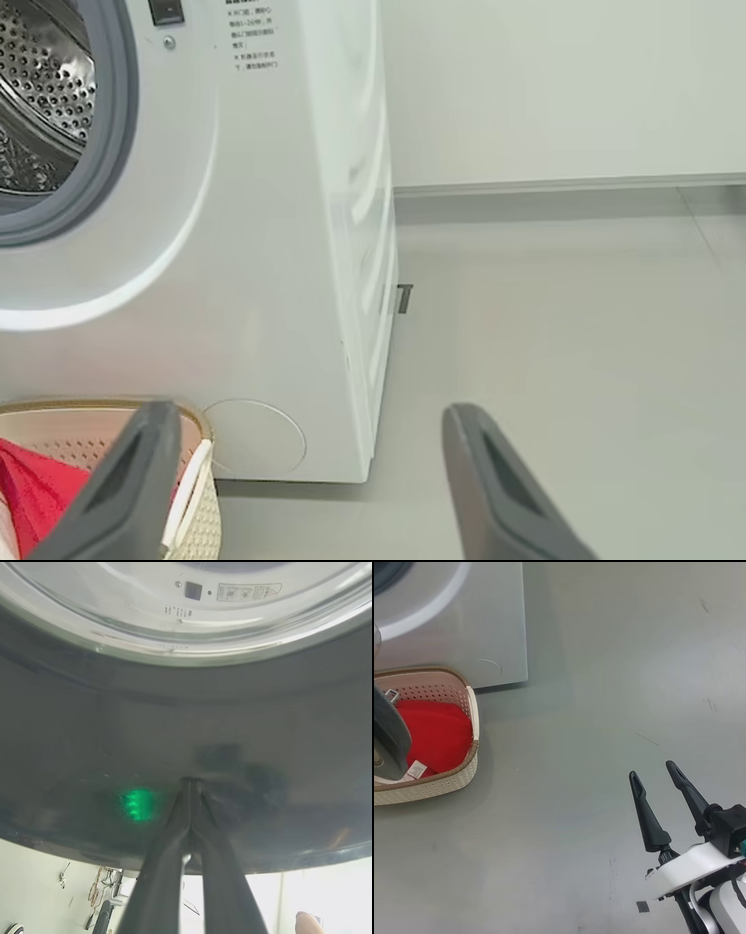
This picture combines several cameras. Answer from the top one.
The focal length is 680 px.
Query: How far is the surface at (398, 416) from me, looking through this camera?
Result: 0.781 metres.
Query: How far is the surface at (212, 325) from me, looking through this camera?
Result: 0.562 metres.
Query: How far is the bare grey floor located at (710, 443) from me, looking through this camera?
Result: 0.685 metres.
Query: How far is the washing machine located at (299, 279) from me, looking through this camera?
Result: 0.540 metres.
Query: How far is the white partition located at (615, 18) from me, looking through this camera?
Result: 0.994 metres.
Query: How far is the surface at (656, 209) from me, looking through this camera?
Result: 1.177 metres.
